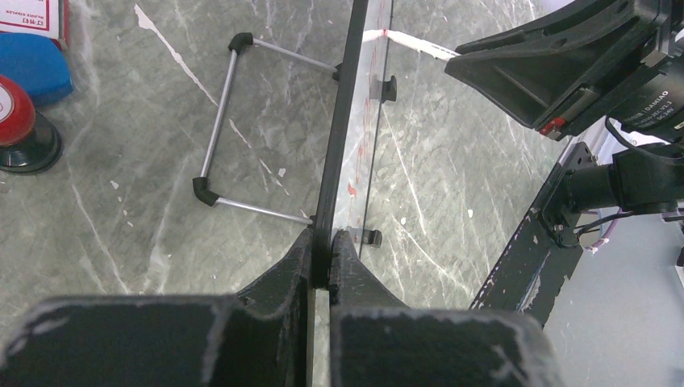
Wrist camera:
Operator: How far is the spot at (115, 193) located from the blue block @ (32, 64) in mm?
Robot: 93 millimeters
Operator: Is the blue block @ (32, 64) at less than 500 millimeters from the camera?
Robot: yes
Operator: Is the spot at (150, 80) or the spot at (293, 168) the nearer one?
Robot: the spot at (150, 80)
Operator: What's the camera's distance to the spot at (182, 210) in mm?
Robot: 268 millimeters
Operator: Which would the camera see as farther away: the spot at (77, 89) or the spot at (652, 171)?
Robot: the spot at (652, 171)
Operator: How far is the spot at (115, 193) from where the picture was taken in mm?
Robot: 248 millimeters
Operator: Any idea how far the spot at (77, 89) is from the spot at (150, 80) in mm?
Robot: 49 millimeters
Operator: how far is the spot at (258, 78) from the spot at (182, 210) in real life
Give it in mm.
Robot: 136 millimeters
